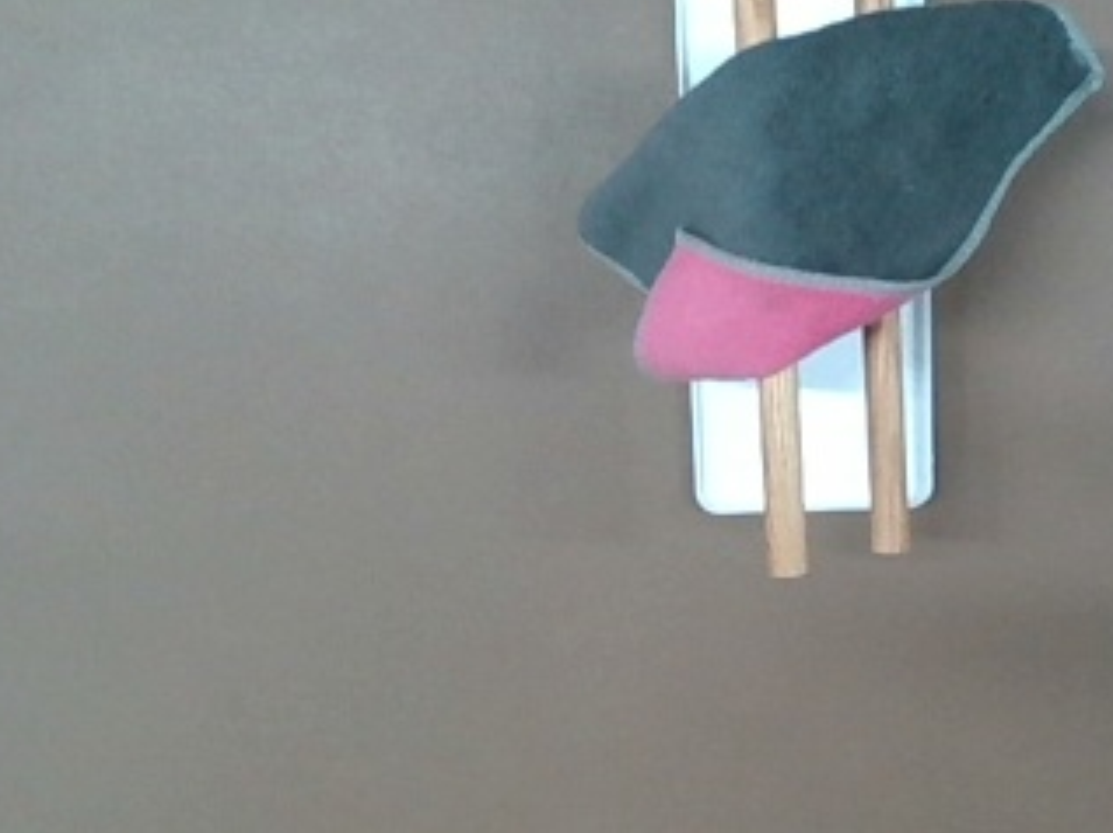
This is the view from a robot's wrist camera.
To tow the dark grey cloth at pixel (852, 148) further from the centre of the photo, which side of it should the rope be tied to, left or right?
right
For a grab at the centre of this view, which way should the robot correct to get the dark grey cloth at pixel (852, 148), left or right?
right
